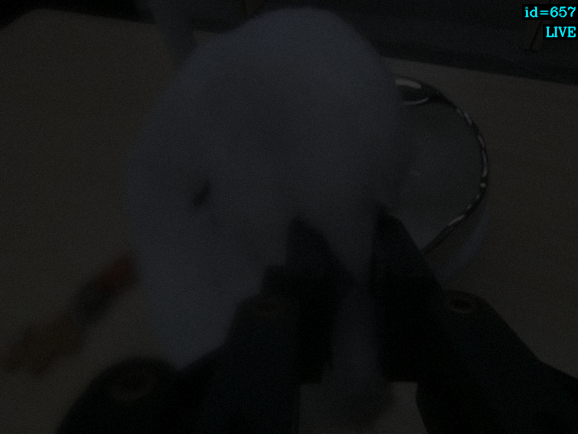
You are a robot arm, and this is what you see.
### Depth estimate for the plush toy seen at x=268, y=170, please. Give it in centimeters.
10.9cm.

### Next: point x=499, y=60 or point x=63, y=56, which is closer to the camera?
Point x=63, y=56.

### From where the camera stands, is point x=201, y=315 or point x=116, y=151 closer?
Point x=201, y=315.

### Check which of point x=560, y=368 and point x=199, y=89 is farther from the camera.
Point x=560, y=368.

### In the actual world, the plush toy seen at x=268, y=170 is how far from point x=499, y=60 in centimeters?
158.8cm.

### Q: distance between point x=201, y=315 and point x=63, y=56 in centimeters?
51.5cm.

